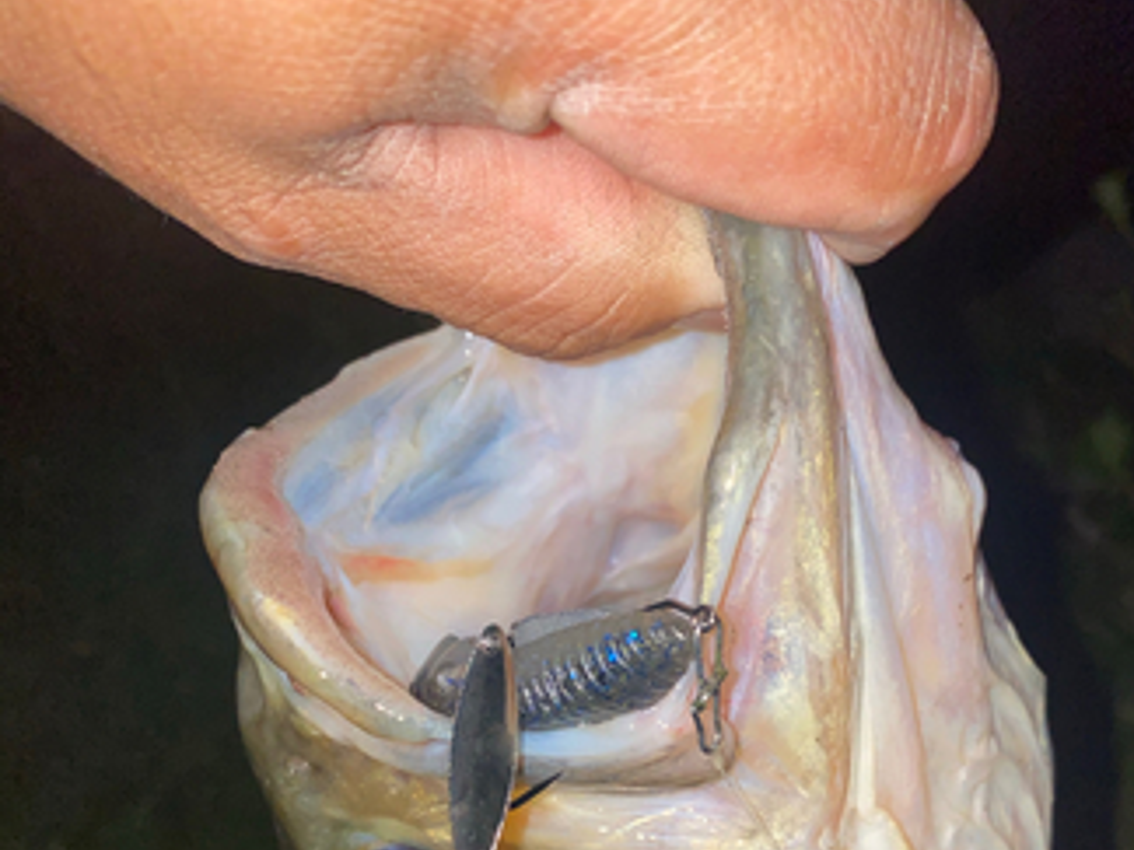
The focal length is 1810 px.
What's the overall length of the lure body at <575, 666>?
(1) 28 mm (2) 47 mm
(2)

Ignore everything else; how wide is the lure body at <575, 666>?
19 mm.

How much distance lies between the largemouth bass at <666, 841> and the lure body at <575, 666>, point to point?
(1) 52 mm (2) 108 mm
(1)

